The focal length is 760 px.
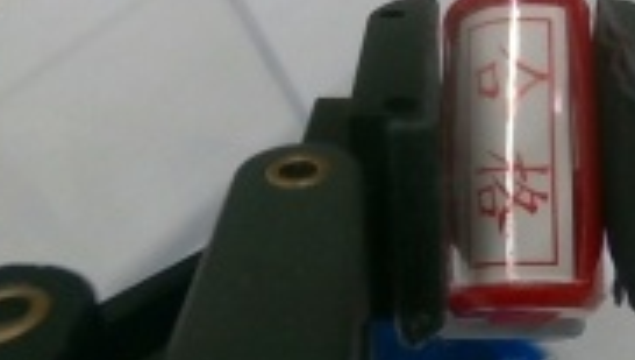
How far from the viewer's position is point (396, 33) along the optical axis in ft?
0.335

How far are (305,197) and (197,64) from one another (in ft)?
0.613

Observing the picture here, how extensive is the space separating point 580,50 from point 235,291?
0.209ft

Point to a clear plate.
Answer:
(22,113)

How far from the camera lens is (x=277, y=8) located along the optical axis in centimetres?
26.1

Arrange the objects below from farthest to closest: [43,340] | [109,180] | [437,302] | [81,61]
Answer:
[81,61], [109,180], [437,302], [43,340]

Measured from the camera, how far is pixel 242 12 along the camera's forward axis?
0.263m

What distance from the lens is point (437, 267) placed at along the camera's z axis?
90 millimetres

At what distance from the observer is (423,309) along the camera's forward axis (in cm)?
9.1

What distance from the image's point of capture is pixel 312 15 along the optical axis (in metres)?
0.258

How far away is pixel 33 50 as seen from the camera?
268 millimetres

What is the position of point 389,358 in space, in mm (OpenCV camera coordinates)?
(18, 44, 188)

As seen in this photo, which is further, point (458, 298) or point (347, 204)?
point (458, 298)

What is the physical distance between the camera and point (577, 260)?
0.096 m

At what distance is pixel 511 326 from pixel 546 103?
0.031 m

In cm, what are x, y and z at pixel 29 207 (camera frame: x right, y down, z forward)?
(-8.2, 0.8, 24.1)

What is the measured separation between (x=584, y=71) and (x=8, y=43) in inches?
8.67

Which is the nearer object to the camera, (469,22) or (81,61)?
(469,22)

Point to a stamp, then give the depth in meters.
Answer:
(521, 148), 0.099 meters
